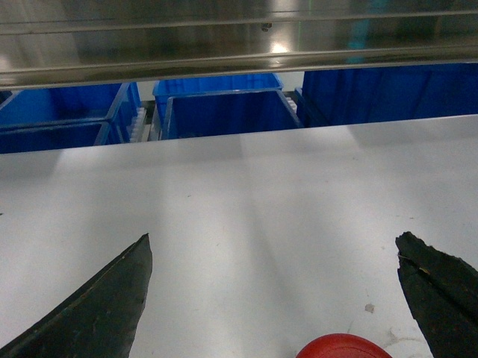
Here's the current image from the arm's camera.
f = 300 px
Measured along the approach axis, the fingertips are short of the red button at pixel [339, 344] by 1.8 centimeters.
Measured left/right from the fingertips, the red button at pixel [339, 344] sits 4.0 centimeters right.
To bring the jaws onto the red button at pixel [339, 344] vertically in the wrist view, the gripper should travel 8.1 centimeters down.
